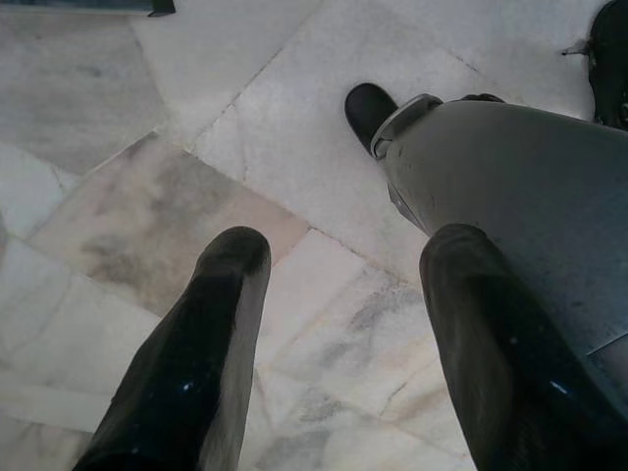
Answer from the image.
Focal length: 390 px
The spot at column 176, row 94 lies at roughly 547 millimeters from the camera.
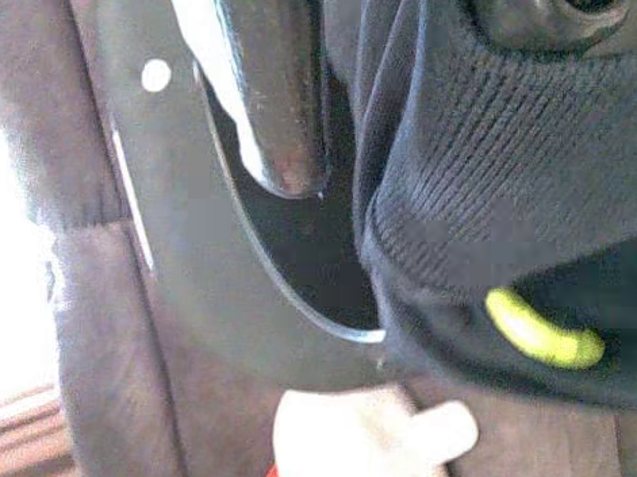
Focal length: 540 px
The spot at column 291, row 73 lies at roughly 67 millimeters from the camera.
